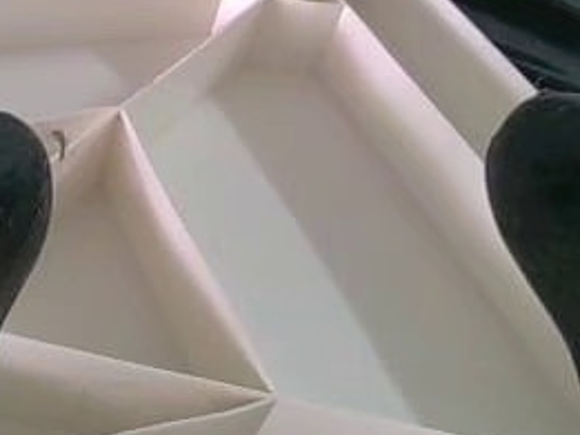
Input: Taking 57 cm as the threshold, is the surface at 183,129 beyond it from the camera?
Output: No
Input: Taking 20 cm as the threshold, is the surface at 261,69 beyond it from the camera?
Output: Yes
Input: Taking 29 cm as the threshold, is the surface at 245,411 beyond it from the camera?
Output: No
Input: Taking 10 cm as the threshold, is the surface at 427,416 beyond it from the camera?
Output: Yes
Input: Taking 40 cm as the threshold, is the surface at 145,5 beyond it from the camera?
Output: No
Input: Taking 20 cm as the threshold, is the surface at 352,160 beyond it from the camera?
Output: Yes
